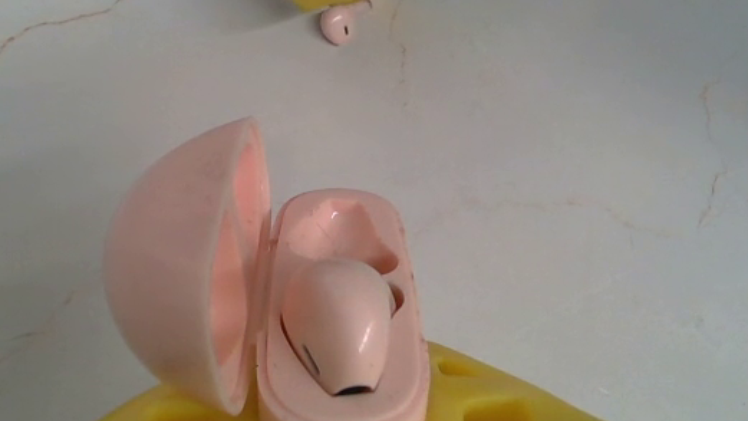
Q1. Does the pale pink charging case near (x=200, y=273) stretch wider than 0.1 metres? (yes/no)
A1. no

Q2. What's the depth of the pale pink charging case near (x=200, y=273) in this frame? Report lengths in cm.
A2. 5.7

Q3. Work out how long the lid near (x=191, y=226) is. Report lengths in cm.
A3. 3.2

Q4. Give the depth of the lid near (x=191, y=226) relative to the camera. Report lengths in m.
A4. 0.062

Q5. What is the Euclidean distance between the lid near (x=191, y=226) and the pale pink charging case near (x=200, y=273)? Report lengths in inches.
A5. 0.3

